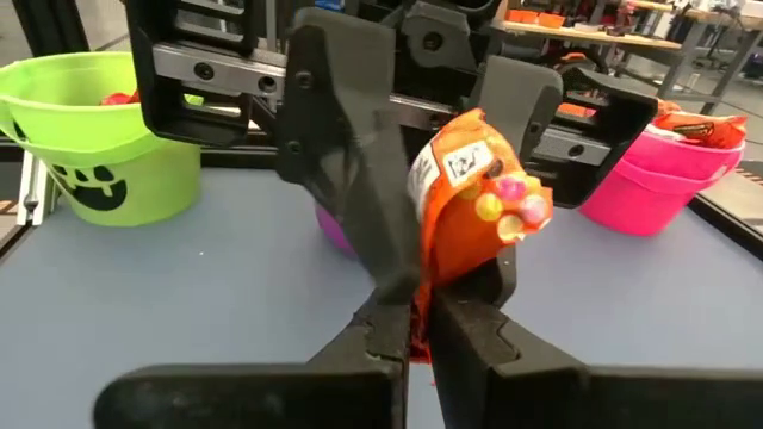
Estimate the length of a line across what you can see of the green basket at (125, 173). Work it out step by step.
Actual span ~ 16.5 cm
Edge pixels: (40, 59), (160, 219)
Apparent span = sqrt((160 - 40)**2 + (219 - 59)**2) = 200 px
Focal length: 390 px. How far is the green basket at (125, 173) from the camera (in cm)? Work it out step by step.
Distance = focal length * actual span / apparent span = 390 * 16.5 / 200 = 32.2 cm
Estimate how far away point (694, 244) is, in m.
0.435
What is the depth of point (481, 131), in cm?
8.4
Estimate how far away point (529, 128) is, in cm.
12.5
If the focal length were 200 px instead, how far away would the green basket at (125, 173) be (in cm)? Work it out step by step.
Distance = focal length * actual span / apparent span = 200 * 16.5 / 200 = 16.5 cm
